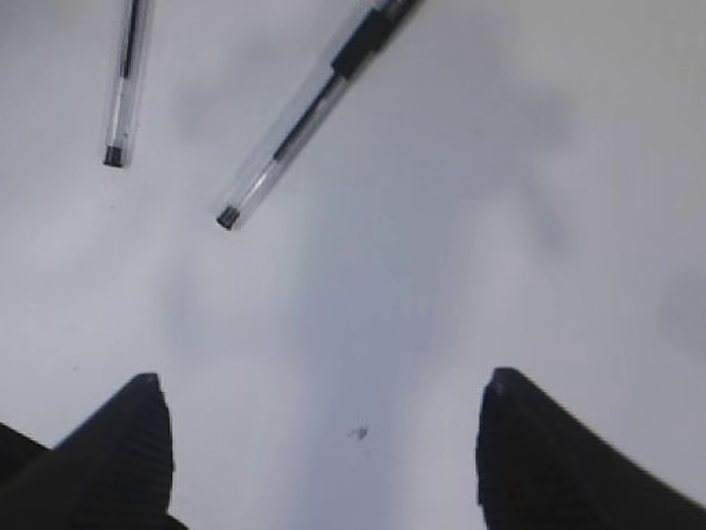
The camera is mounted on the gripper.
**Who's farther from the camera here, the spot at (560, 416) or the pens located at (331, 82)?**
The pens located at (331, 82).

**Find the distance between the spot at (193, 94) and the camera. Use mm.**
299 millimeters.

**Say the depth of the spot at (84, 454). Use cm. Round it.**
9 centimeters.

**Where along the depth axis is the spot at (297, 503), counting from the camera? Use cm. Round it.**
30 centimeters.

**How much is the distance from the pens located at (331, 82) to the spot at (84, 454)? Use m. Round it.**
0.23 meters.

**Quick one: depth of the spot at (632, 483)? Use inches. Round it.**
3 inches.

